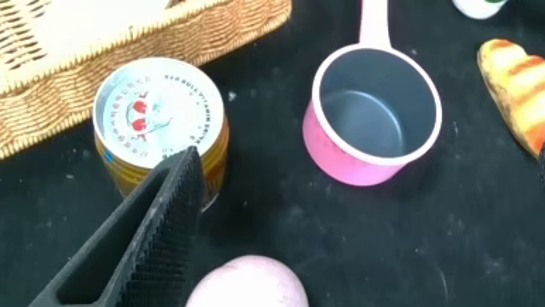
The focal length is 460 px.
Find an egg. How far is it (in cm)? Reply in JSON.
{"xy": [247, 304], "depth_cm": 23.7}
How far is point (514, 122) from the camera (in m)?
0.373
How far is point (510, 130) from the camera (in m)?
0.384
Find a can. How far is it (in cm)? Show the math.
Position in the image: (160, 115)
Edge pixels: (94, 118), (228, 140)
Apparent size = √((228 - 94)² + (140 - 118)²) = 136 px
Physical size ≈ 6.2 cm
Distance from the camera = focal length · physical size / apparent size = 460 · 6.2 / 136 = 21.0 cm
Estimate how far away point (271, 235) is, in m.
0.302
